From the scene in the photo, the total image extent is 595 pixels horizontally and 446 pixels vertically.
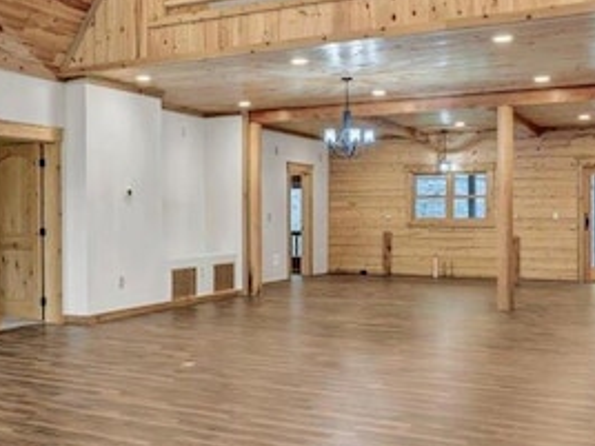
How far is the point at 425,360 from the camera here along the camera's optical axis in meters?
6.34

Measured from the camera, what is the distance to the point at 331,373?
5.76 m

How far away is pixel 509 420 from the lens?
15.0 feet

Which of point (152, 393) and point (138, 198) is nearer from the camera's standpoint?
point (152, 393)

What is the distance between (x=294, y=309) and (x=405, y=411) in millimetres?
4935

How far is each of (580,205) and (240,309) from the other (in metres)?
6.75

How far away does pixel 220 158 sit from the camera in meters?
11.3

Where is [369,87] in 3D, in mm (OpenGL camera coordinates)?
(795, 1559, -9289)

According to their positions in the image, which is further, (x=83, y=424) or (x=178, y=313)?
(x=178, y=313)

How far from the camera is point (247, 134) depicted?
11112 mm

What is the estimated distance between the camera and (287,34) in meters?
6.85

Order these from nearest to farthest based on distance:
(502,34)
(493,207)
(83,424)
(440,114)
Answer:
(83,424) → (502,34) → (440,114) → (493,207)

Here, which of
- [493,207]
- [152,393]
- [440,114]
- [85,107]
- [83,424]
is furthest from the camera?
[493,207]

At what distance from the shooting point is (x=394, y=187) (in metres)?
14.9

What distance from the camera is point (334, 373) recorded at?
18.9ft

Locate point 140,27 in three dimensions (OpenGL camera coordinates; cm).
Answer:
(-152, 189, -750)

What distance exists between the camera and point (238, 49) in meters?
7.07

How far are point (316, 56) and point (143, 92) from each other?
267cm

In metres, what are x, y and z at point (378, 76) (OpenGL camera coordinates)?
(0.82, 1.54, -8.52)

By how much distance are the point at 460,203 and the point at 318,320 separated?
6.68m

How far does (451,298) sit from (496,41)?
4.88m

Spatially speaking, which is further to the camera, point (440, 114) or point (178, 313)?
point (440, 114)

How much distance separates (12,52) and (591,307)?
7.31 metres
